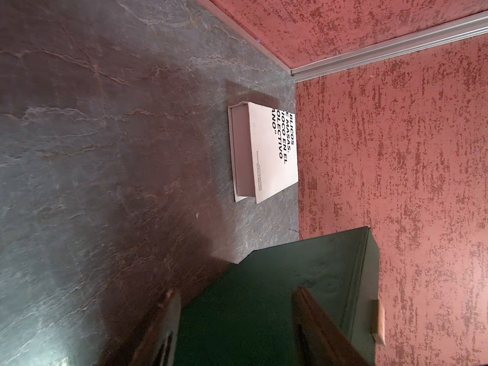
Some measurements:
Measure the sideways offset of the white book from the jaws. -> The left-right offset of the white book with respect to the end effector is 5.0 centimetres to the right.
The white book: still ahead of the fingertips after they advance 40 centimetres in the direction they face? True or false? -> False
